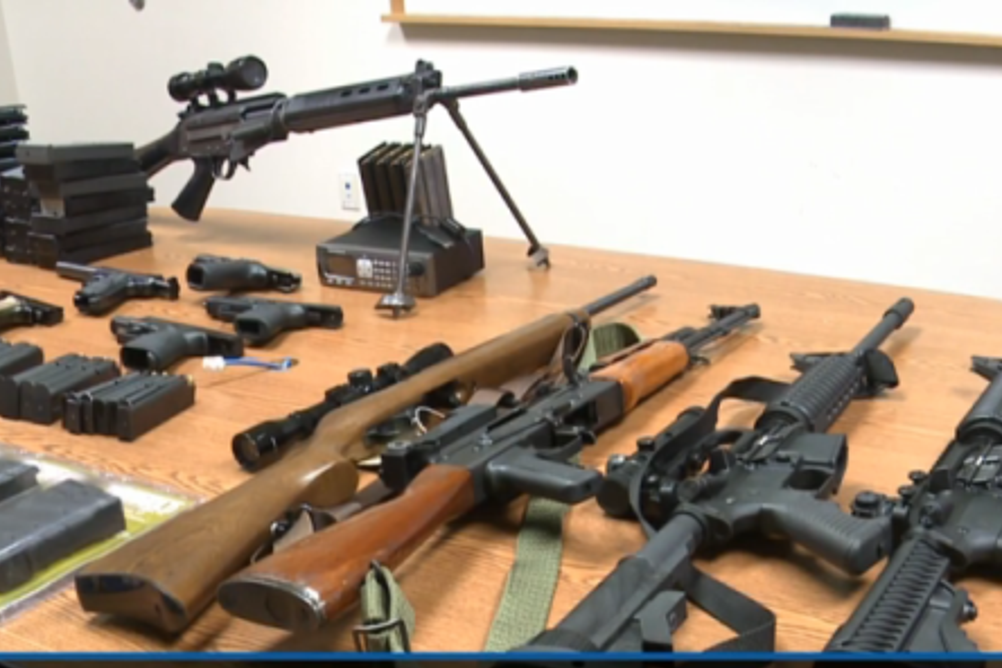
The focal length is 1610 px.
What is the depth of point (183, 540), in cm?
207.3
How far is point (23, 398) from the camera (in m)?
2.696
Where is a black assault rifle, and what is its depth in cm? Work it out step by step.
Pixel: (283, 116)
Edge pixels: (143, 147), (572, 84)
Size in pixels = √((572 - 143)² + (147 - 84)²) = 434 px
True size ≈ 104.1 cm
Distance = focal length · true size / size in pixels = 1610 · 104.1 / 434 = 386.2 cm
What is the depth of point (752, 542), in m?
2.243
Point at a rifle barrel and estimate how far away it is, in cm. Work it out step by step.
Pixel: (511, 84)
Edge pixels: (434, 95), (576, 75)
Size in pixels = √((576 - 434)² + (95 - 75)²) = 143 px
True size ≈ 30.4 cm
Distance = focal length · true size / size in pixels = 1610 · 30.4 / 143 = 342.3 cm
